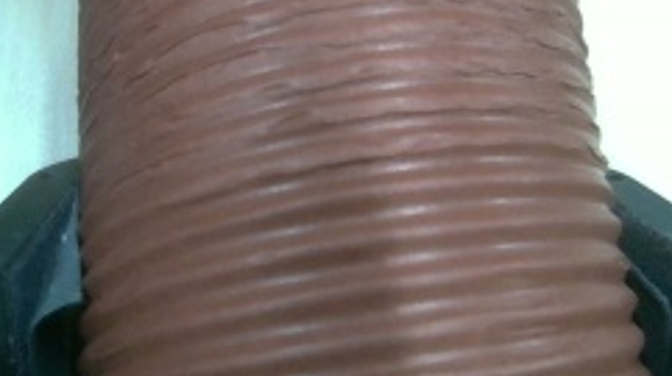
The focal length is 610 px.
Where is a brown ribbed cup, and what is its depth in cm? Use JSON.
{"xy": [352, 254], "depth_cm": 5.5}
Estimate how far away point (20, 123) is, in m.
0.187
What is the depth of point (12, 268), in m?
0.063
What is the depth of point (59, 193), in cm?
7.7
